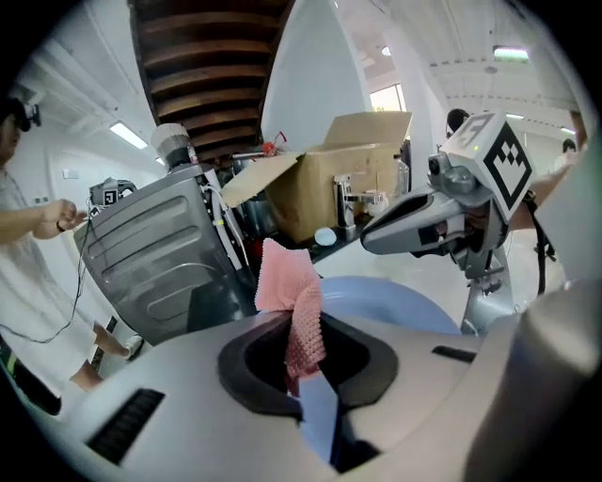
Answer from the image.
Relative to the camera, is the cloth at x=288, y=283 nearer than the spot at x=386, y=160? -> Yep.
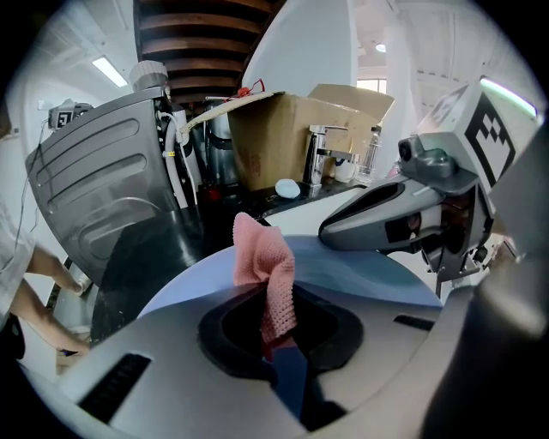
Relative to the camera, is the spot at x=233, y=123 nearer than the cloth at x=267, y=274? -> Nope.
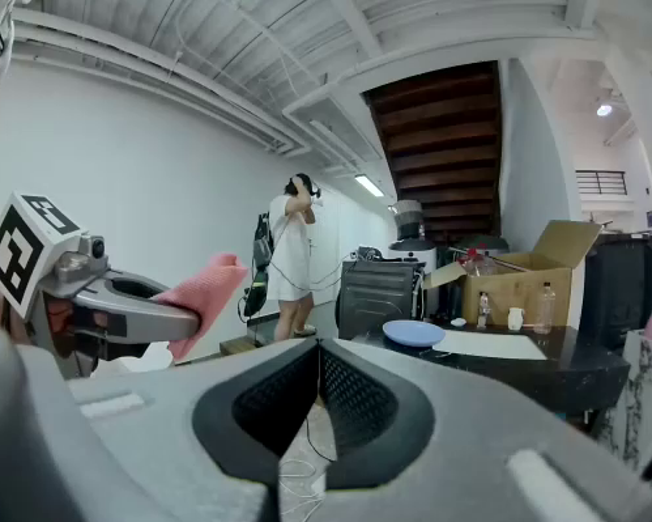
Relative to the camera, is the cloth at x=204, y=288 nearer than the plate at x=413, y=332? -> Yep.
